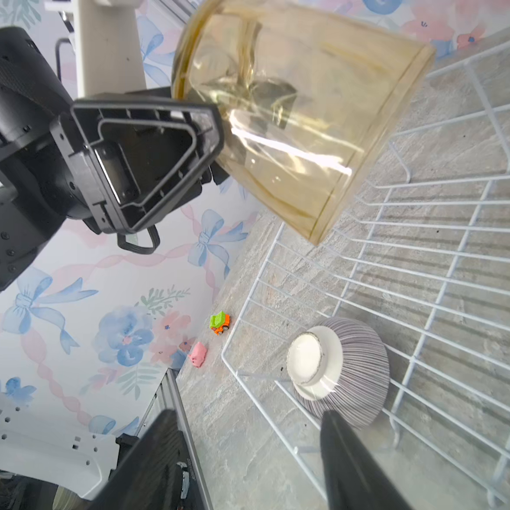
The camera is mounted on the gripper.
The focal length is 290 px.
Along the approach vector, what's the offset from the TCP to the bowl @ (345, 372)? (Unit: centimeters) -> roughly 13.1 centimeters
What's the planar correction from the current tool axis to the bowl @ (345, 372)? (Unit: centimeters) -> right: 9.1 centimeters, then down: 11.9 centimeters
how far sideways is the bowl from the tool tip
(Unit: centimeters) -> right: 9.1 centimeters
